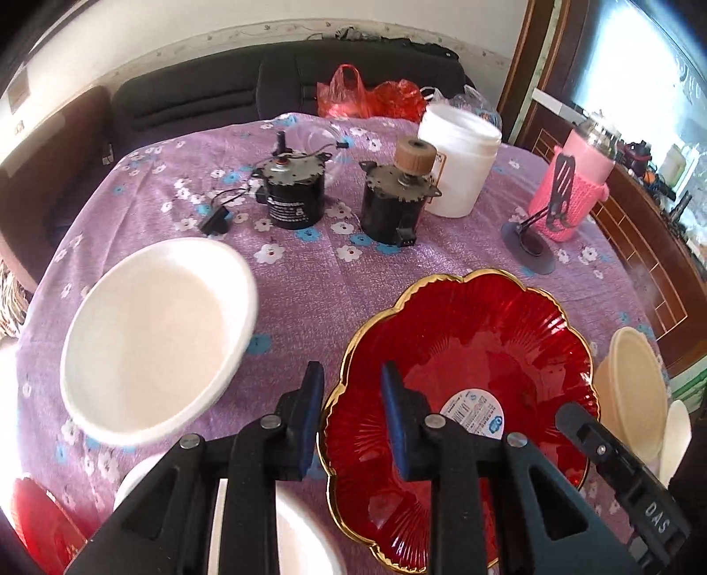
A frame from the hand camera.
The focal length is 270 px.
> What's the z-distance of the point at (331,123) from the camera (millimetres)?
354
> In this picture, how far from the camera is the point at (354,258) (millimetres)?
229
> Give me the range from the camera to the point at (404,326). In millimetres, please.
128
> Not the pixel distance, the real one: how far is the point at (165,344) from the point at (404,326) (millimetres)?
175
